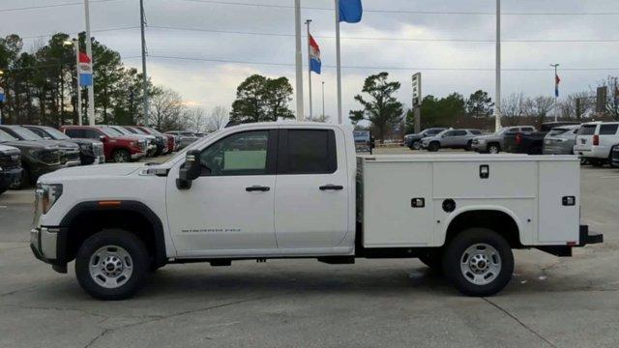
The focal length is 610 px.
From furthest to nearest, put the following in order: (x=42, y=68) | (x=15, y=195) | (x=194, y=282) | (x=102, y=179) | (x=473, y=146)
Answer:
(x=42, y=68)
(x=473, y=146)
(x=15, y=195)
(x=194, y=282)
(x=102, y=179)

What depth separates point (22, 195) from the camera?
16.5m

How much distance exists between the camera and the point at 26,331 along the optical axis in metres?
5.56

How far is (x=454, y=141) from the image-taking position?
41875 mm

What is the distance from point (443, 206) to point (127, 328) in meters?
3.42

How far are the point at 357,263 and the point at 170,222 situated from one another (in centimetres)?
321

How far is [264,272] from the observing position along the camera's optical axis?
8.10 metres

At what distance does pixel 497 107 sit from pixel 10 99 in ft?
164

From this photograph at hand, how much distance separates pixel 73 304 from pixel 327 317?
9.00 ft

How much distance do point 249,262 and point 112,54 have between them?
2425 inches

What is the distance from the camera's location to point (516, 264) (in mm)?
8500

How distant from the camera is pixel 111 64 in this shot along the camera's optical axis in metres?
64.7

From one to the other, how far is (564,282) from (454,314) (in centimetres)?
224

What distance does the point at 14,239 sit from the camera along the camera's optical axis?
10.7 meters

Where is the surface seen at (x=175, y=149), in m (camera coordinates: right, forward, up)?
(-8.93, 40.50, 1.64)

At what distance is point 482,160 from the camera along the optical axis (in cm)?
649

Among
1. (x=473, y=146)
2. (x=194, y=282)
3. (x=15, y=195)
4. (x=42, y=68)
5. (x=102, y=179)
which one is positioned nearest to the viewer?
(x=102, y=179)

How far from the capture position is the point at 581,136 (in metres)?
23.9

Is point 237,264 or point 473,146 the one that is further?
point 473,146

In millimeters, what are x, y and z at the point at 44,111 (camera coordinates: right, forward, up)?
(-29139, 66688, 6847)

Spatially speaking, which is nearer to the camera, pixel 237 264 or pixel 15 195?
pixel 237 264

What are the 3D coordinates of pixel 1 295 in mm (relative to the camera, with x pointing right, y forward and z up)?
(-3525, 6953, -1389)

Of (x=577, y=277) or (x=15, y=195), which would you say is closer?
(x=577, y=277)
